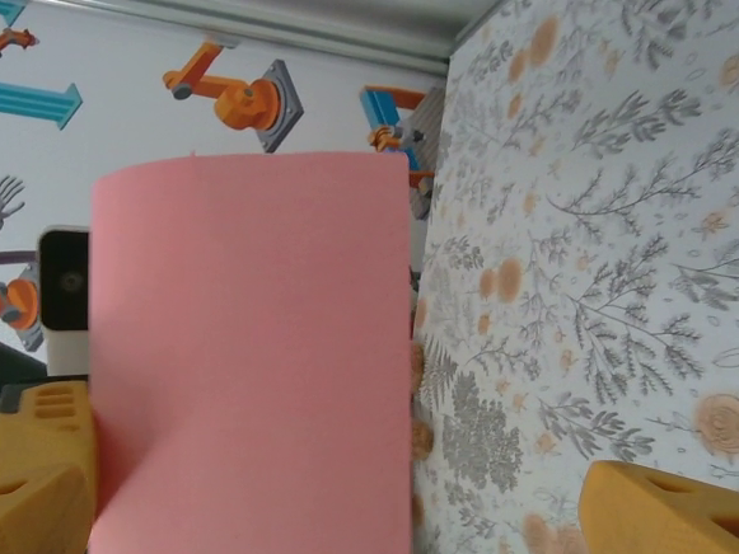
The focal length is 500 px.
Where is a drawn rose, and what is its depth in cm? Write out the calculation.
Pixel: (718, 413)
Edges: (717, 395), (717, 452)
Apparent span = 452 - 395 = 57 px
Actual span: about 2.6 cm
Distance = focal length * actual span / apparent span = 500 * 2.6 / 57 = 22.8 cm
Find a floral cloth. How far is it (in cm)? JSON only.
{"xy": [579, 308], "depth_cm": 34.0}
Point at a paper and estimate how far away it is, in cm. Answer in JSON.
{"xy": [248, 327], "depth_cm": 12.5}
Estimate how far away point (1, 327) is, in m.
0.645
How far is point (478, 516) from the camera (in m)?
0.442
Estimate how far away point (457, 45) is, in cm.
62.7
